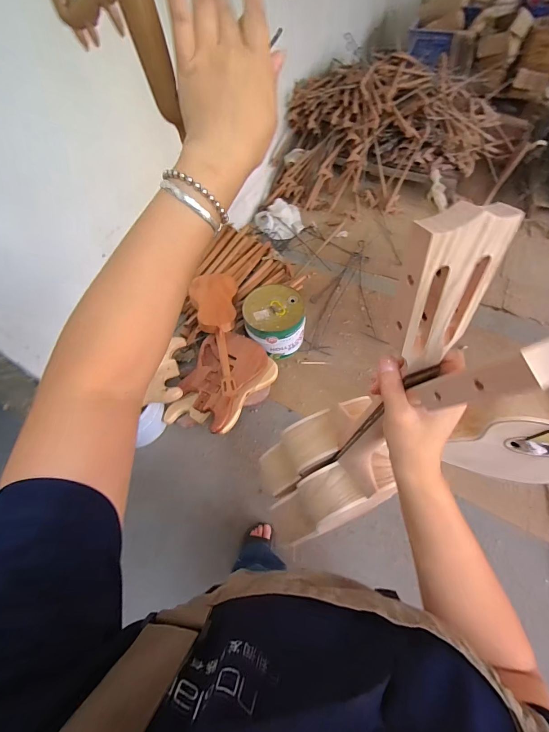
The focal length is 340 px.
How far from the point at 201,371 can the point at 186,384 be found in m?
0.090

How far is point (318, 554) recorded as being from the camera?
1224mm

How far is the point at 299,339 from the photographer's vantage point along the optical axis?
1.621 m

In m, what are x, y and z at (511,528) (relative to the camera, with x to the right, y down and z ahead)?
(0.787, 0.538, 1.128)

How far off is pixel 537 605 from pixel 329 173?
2.270 m

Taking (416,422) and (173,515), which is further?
(173,515)

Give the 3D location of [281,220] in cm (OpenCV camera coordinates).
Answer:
(4.2, -89.4, 205.3)

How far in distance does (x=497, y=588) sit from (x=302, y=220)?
2142 mm

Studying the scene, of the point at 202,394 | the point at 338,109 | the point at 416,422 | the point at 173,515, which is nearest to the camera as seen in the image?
the point at 416,422

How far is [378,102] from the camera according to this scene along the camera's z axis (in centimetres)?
191.8

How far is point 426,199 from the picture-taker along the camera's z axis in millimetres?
2079

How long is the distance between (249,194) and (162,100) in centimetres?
195.0

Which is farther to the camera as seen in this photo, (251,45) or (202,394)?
(202,394)

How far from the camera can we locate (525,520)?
3.995 feet

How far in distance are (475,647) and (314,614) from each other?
17.7cm

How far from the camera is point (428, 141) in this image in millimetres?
2029

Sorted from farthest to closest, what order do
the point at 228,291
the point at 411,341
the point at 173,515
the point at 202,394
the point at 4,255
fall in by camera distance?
1. the point at 228,291
2. the point at 202,394
3. the point at 173,515
4. the point at 4,255
5. the point at 411,341

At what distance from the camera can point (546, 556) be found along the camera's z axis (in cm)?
111.0

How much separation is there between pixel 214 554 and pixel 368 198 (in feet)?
6.968

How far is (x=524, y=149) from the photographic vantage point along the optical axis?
2078 mm

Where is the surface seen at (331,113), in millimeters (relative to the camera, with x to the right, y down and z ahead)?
(333, -1486, 1951)

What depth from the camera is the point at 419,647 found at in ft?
0.711

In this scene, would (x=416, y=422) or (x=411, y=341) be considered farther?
(x=416, y=422)
